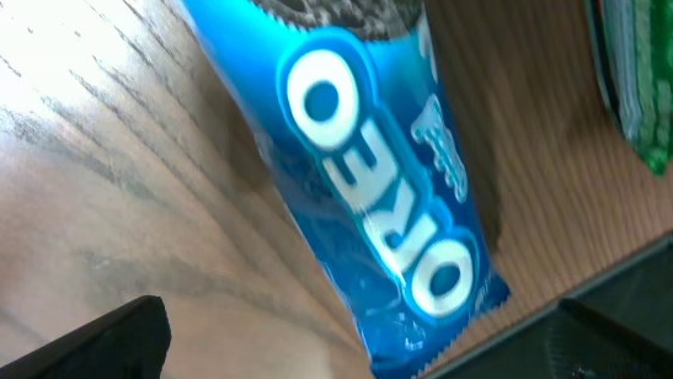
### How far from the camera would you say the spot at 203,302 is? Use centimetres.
Approximately 14.6 centimetres.

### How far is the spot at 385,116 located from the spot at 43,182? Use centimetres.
Approximately 9.8 centimetres.

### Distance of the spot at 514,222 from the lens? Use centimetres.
Approximately 14.9 centimetres.

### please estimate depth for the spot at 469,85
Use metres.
Approximately 0.114 metres.

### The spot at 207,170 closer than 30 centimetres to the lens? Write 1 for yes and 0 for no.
1

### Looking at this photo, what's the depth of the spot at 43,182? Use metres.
Approximately 0.112 metres.

